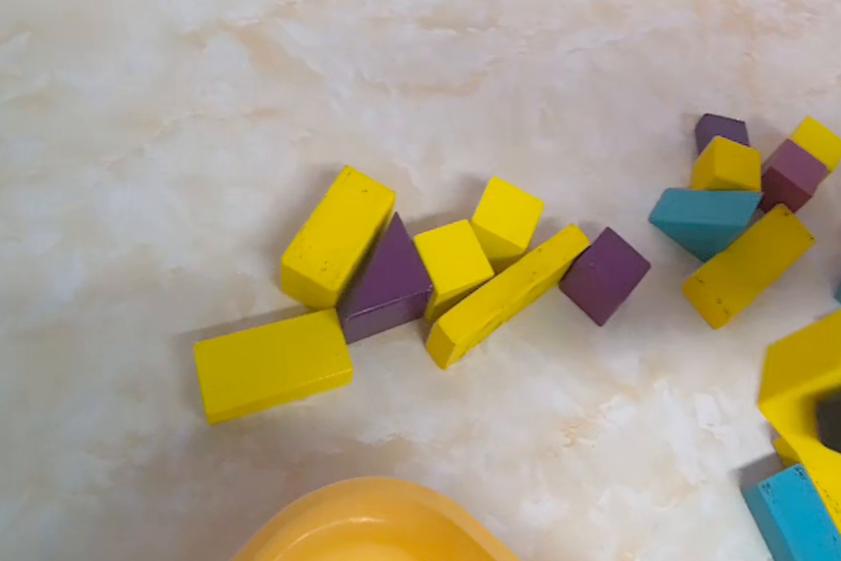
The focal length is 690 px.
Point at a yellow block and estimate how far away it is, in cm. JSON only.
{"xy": [536, 270], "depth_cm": 32.6}
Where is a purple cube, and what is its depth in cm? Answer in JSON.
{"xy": [612, 266], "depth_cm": 34.0}
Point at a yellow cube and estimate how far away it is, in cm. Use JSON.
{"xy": [776, 240], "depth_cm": 39.7}
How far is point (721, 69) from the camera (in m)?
0.48
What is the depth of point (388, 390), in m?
0.31
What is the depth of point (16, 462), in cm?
25.8
